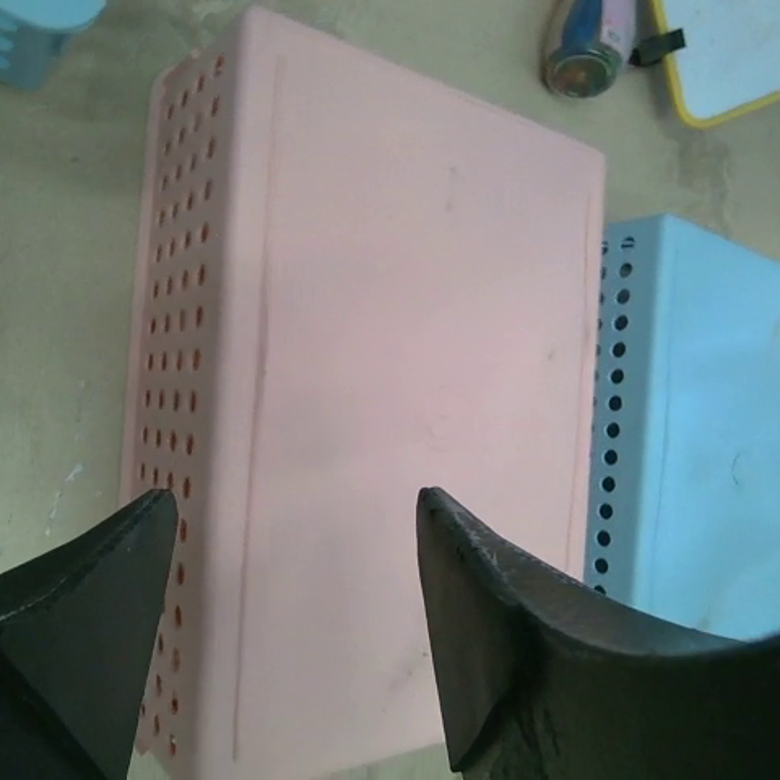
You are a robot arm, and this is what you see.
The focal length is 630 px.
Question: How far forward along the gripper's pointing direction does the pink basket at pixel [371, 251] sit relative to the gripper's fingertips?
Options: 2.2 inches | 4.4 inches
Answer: 4.4 inches

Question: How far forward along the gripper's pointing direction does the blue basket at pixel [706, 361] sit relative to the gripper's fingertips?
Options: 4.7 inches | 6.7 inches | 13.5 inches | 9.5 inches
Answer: 6.7 inches

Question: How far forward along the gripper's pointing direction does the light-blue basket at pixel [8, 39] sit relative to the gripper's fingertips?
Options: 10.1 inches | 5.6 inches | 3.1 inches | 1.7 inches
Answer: 5.6 inches

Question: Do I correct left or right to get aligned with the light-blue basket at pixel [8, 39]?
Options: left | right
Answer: left

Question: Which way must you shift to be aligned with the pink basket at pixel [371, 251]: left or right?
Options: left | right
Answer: right

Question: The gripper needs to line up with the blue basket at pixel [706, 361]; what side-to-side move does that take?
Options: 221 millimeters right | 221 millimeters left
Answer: 221 millimeters right

